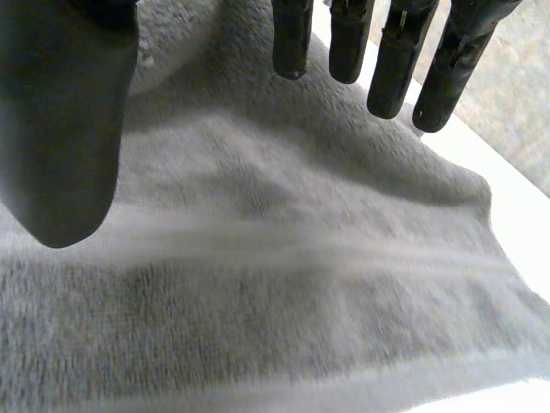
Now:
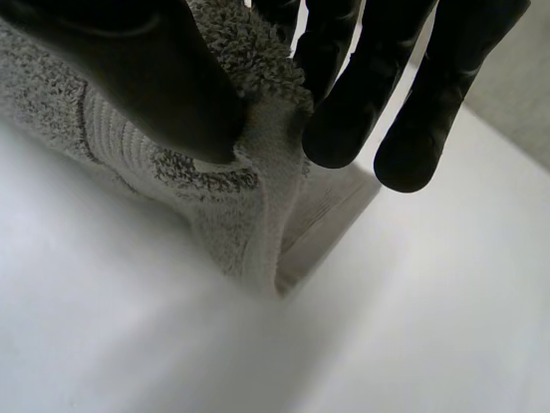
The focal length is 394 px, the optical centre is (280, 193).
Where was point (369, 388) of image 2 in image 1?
out of view
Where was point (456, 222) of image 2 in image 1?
out of view
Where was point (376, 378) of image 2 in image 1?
out of view
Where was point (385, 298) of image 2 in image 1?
out of view
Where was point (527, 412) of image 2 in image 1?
out of view
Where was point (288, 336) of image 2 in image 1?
out of view
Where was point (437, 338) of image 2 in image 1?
out of view
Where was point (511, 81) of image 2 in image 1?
out of view
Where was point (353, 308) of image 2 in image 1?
out of view
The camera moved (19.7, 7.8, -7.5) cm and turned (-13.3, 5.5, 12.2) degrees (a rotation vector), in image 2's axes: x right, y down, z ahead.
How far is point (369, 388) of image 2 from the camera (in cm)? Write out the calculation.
Same point in image 1: out of view, so can't triangulate
Depth by eye ≈ 25.1 cm
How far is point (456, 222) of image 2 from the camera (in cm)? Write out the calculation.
Same point in image 1: out of view, so can't triangulate
Depth by eye ≈ 40.0 cm
